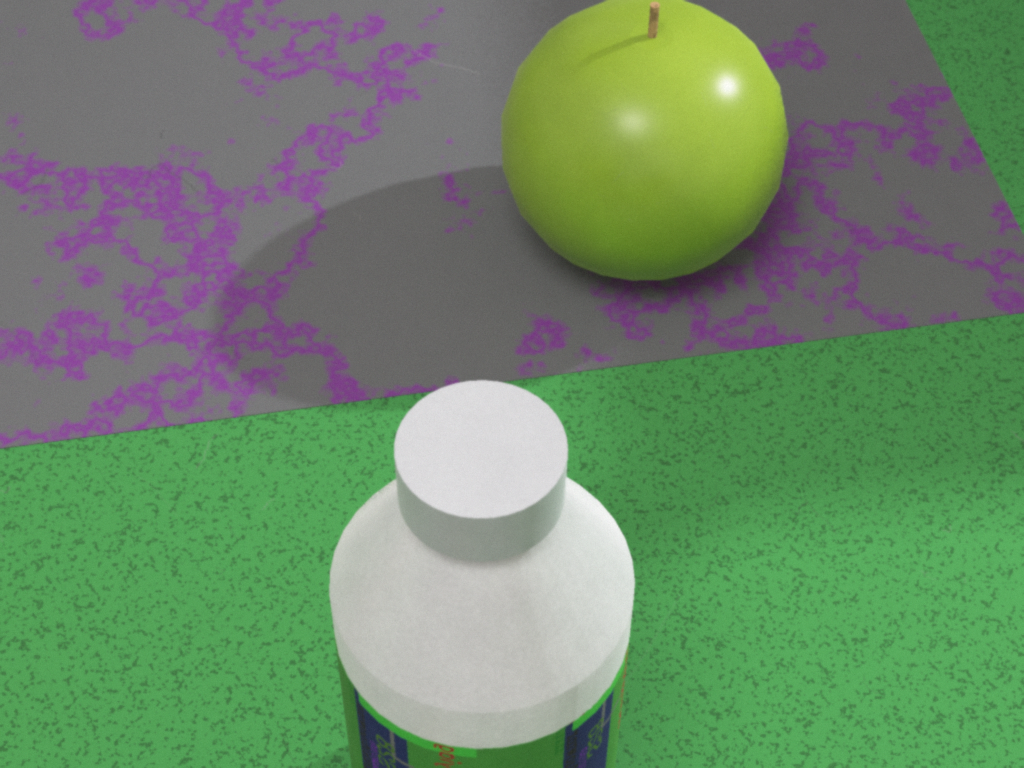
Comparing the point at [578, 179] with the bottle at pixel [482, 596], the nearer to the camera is the bottle at pixel [482, 596].
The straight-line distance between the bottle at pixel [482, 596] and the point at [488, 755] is 0.04 metres.
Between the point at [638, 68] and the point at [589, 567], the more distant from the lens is the point at [638, 68].
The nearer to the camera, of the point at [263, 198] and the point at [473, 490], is the point at [473, 490].
